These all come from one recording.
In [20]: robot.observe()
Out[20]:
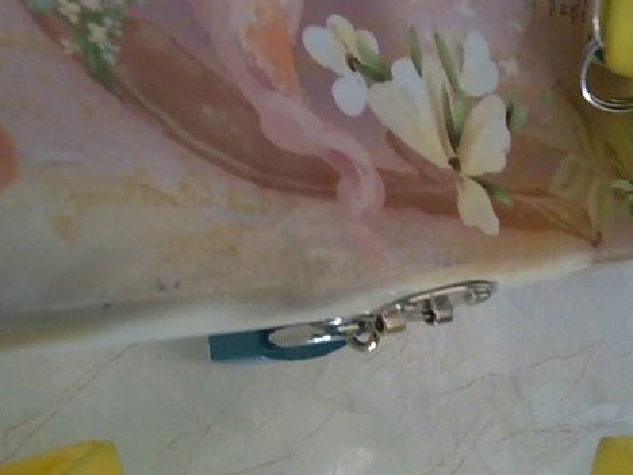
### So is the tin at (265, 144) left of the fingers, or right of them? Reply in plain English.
left

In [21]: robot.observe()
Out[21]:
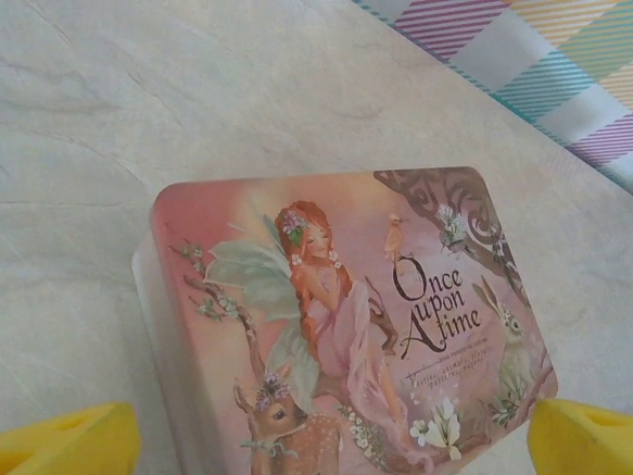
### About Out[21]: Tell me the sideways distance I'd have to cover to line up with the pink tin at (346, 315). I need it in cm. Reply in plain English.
Close to 0.9 cm to the right.

